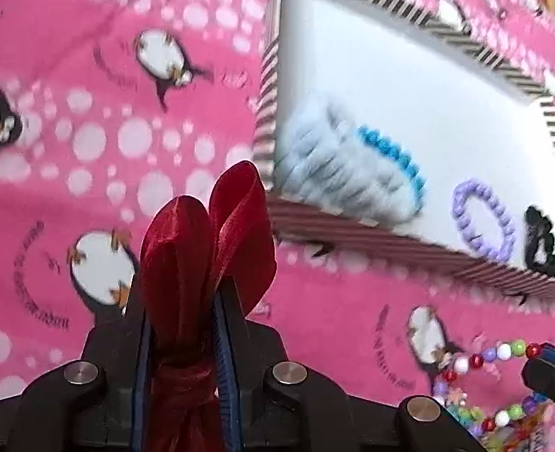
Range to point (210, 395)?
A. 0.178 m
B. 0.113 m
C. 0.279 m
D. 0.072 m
B. 0.113 m
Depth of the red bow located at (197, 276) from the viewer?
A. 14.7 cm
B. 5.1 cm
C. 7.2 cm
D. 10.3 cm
D. 10.3 cm
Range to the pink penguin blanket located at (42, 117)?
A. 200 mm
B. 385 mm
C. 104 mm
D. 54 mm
A. 200 mm
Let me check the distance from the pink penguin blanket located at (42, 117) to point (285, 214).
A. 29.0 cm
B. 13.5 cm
B. 13.5 cm
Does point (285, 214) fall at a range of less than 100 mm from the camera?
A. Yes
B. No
B. No
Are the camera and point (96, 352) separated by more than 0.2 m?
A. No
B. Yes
A. No
